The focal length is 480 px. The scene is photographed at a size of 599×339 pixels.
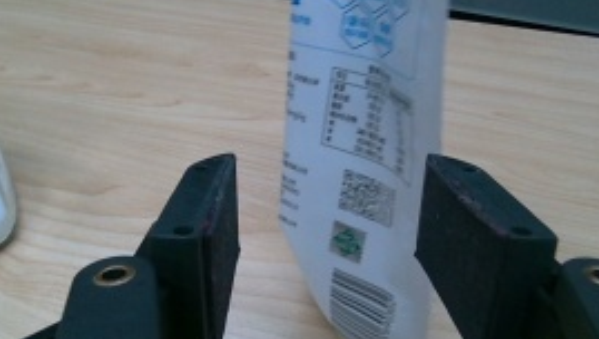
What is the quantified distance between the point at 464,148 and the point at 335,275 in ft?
0.566

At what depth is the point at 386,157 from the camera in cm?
15.1

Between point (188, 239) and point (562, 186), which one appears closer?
point (188, 239)

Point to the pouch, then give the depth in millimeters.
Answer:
(366, 132), 155 millimeters

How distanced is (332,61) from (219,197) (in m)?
0.083

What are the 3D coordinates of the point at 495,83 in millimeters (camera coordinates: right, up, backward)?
(152, 67, -379)

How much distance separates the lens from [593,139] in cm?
32.0

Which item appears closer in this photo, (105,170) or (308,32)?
(308,32)

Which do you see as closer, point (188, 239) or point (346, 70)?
point (188, 239)

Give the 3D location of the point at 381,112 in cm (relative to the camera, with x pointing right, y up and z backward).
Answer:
(2.5, 1.7, -14.7)

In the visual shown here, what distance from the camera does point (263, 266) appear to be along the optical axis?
0.763 ft

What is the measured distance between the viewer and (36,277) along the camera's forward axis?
22.5 cm

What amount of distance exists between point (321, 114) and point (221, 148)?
15.6cm

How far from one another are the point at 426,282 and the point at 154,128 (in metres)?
0.237

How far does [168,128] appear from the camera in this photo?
0.327 meters

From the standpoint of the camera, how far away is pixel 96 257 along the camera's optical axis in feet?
0.772

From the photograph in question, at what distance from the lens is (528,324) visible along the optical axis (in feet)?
0.254

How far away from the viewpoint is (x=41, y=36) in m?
0.446
